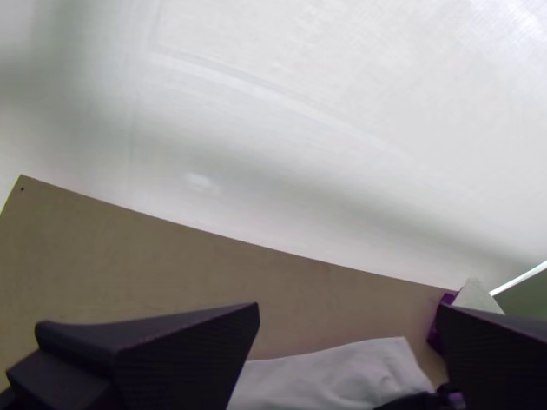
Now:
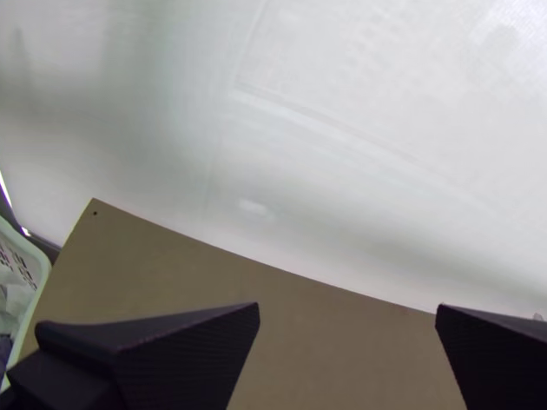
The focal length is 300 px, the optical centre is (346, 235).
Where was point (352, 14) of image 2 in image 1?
out of view
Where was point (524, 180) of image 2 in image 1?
[444, 124]
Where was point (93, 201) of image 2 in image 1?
[21, 177]
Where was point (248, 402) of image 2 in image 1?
hidden
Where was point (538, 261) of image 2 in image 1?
[471, 214]
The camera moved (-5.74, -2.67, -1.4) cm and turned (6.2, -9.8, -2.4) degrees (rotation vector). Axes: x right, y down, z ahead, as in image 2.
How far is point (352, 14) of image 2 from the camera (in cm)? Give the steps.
In image 1: out of view, so can't triangulate
Depth: about 23.4 cm
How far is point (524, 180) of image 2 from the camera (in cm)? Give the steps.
In image 1: (444, 124)
Lens distortion: too large to triangulate
Depth: about 39.0 cm
